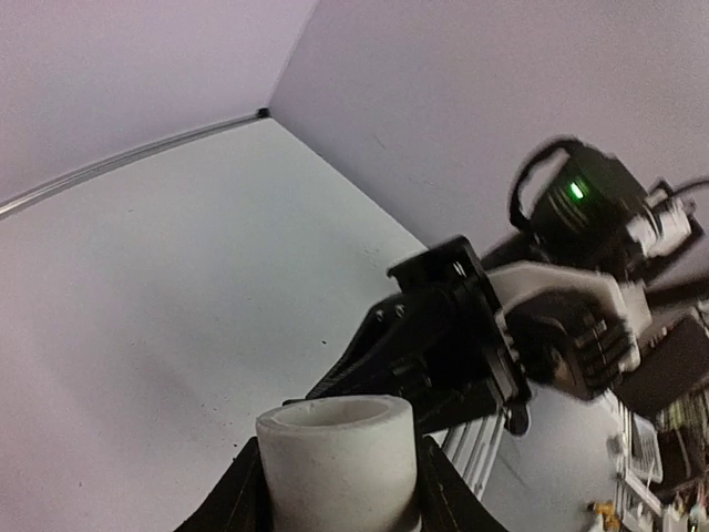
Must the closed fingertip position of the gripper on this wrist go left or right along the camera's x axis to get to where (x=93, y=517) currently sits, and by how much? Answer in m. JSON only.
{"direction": "left", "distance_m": 0.260}

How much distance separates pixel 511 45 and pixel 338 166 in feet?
1.543

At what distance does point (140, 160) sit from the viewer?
61.8 centimetres

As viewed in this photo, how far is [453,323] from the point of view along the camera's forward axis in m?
0.166

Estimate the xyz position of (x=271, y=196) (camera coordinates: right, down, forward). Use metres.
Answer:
(-0.143, -0.121, 0.716)

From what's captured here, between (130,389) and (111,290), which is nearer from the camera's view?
(130,389)

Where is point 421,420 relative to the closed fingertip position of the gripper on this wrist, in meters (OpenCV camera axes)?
(0.035, 0.024, 0.069)

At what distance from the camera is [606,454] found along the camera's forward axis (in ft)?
2.153

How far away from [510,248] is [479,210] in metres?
0.596

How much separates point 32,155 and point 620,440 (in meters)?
1.355

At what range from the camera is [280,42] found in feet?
2.507

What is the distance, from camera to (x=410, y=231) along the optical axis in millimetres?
867

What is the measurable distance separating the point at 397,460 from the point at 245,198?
2.153 ft

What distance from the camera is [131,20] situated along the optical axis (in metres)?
0.435

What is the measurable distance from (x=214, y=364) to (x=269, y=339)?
0.091 meters

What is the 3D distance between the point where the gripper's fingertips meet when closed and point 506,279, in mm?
107

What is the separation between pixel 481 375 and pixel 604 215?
10.2 cm

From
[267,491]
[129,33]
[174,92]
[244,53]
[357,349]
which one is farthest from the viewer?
[244,53]

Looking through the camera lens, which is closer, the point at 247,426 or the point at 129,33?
the point at 247,426

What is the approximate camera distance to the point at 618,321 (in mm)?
104

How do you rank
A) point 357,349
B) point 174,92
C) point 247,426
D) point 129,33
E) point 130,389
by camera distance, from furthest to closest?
1. point 174,92
2. point 129,33
3. point 247,426
4. point 130,389
5. point 357,349

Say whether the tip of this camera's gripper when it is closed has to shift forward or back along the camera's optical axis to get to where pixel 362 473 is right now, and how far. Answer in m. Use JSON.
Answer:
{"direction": "back", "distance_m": 0.027}

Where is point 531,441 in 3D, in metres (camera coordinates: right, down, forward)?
(0.347, 0.341, 0.591)

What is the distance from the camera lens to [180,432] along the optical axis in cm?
37.4

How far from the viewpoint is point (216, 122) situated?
0.834m

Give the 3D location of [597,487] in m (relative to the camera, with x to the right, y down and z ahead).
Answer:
(0.539, 0.486, 0.578)
